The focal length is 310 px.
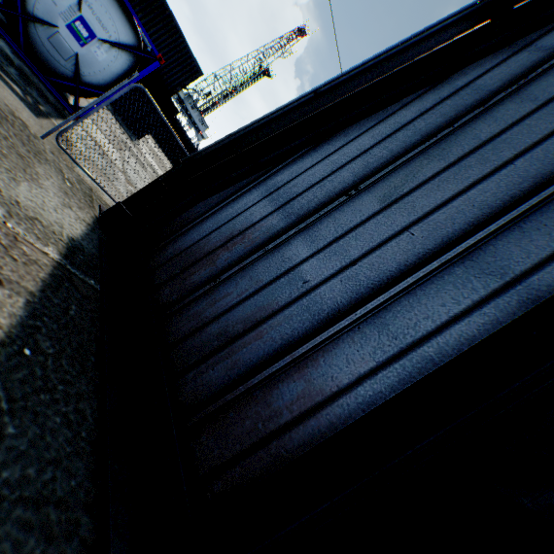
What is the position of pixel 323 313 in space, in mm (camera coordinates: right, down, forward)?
(393, 314, 2676)

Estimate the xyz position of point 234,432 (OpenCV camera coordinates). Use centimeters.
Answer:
(-32, 118, 234)

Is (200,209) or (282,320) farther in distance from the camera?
(200,209)

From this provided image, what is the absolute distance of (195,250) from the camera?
391 centimetres

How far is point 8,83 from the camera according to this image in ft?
19.3

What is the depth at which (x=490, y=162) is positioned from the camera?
9.77 feet

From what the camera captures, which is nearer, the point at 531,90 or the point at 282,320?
the point at 282,320

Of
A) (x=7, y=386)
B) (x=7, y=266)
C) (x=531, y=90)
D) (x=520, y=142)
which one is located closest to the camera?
(x=7, y=386)

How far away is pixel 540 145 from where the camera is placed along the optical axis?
2.88m

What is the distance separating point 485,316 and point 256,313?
5.89 ft

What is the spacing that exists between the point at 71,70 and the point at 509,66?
9.84 metres

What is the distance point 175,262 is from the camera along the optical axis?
3913 mm

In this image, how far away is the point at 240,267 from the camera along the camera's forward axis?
3.40m

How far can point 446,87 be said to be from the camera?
3.94m

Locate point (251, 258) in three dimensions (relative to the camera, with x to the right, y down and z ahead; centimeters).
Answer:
(-29, -21, 343)

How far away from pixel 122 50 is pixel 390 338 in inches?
407

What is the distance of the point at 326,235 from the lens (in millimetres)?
3209

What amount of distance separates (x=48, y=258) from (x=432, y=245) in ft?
11.7

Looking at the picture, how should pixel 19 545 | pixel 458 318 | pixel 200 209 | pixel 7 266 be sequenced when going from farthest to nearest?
pixel 200 209, pixel 7 266, pixel 458 318, pixel 19 545

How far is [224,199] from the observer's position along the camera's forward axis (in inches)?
172

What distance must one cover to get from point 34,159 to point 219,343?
11.5 feet

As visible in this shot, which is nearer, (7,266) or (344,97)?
(7,266)

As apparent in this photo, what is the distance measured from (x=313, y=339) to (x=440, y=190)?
188 cm
